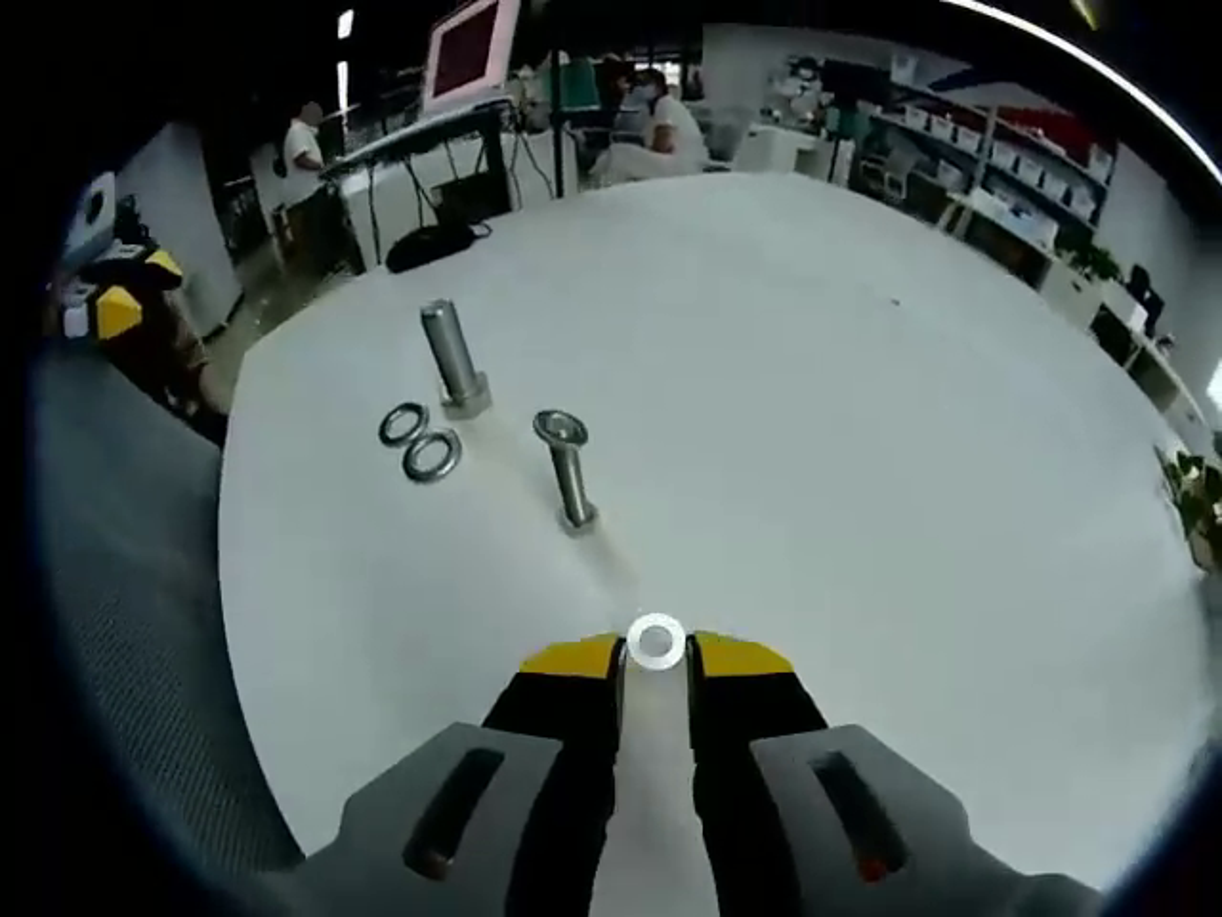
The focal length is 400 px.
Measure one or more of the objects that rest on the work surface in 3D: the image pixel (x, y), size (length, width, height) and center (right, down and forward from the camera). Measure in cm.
1. metal bolt: [562, 432], [1.6, 1.2, 6.2], [-1.6, 0.9, 15.9] cm

